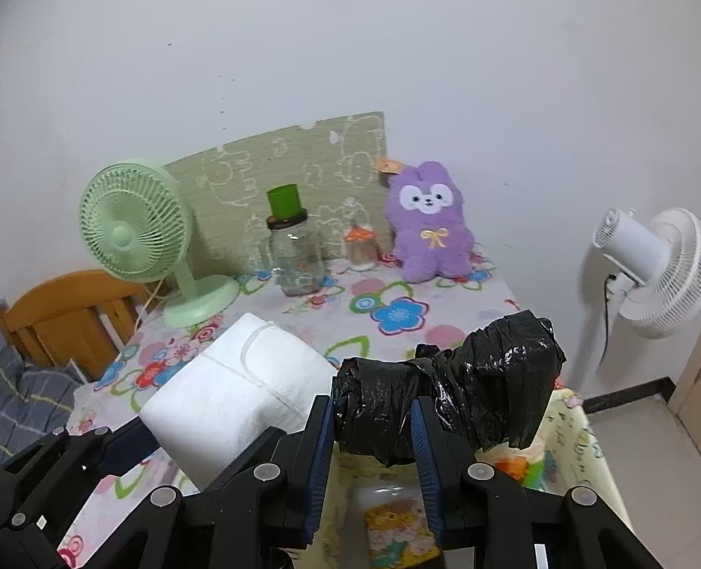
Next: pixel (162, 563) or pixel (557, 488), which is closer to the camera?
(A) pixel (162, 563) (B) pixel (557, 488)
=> (A)
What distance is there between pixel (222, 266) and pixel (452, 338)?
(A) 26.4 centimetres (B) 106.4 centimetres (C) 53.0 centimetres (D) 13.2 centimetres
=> (C)
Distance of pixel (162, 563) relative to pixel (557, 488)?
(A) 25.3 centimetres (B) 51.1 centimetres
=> (A)
